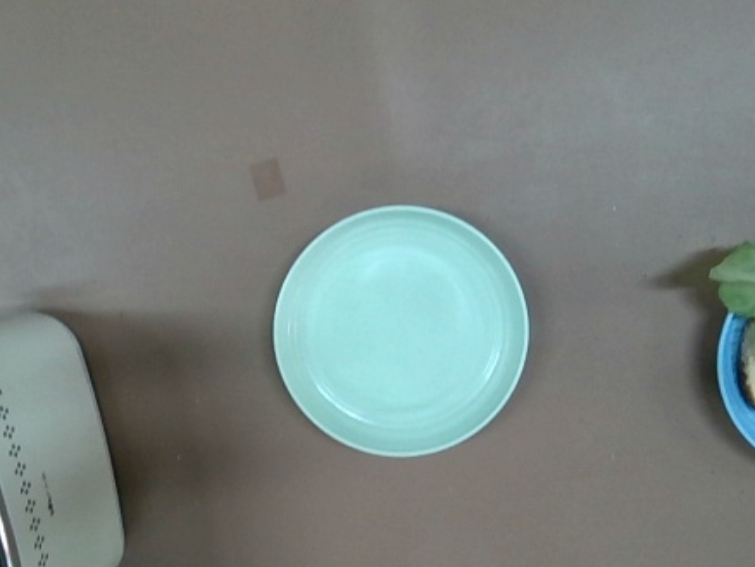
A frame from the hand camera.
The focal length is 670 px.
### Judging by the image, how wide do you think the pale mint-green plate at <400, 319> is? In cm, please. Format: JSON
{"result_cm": 20.0}

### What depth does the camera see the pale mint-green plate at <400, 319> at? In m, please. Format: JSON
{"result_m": 0.543}

